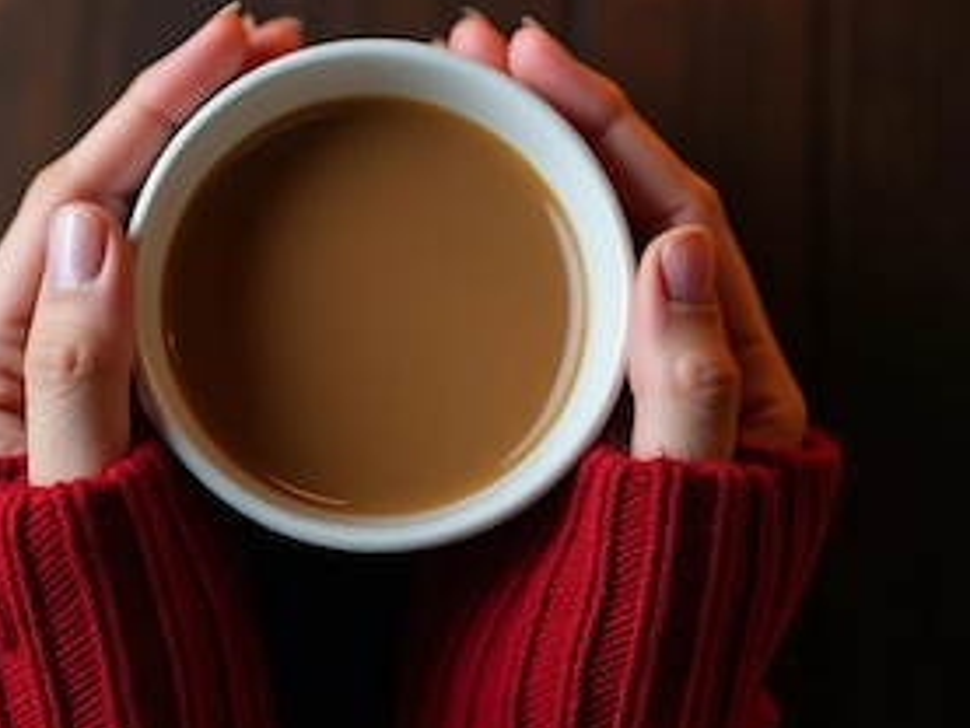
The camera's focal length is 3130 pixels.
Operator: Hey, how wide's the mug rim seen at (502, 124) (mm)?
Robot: approximately 98 mm
